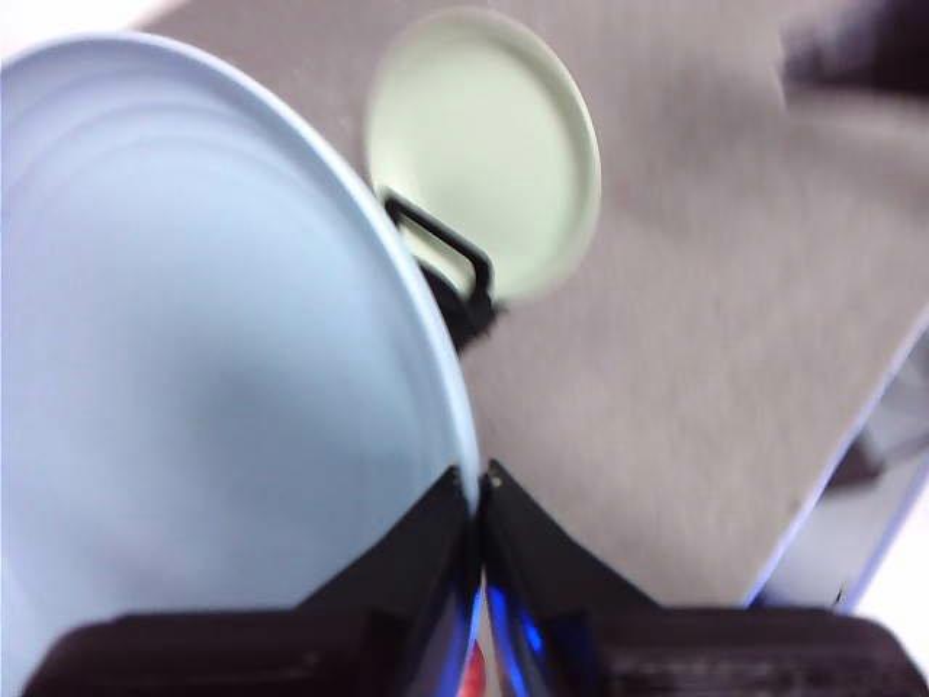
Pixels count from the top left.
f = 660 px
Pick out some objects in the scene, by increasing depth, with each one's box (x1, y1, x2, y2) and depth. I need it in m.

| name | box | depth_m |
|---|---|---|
| pale green plate | [367, 9, 601, 301] | 0.477 |
| black handle | [383, 190, 496, 351] | 0.505 |

